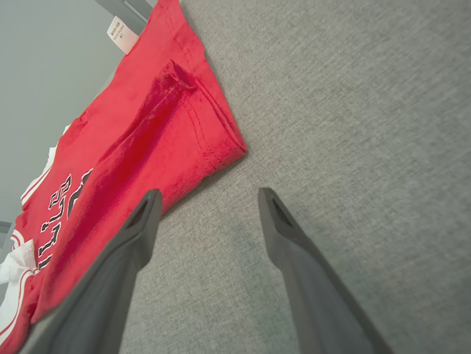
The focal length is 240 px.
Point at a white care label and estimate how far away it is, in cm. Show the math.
Location: (121, 35)
Edge pixels: (110, 24), (133, 45)
Apparent size = √((133 - 110)² + (45 - 24)²) = 31 px
Physical size ≈ 3.5 cm
Depth = focal length × physical size / apparent size = 240 × 3.5 / 31 = 27.1 cm
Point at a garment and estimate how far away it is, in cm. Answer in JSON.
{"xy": [152, 138], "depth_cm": 17.5}
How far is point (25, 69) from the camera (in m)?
0.606
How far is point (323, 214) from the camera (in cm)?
10.4
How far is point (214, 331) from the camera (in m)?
0.125
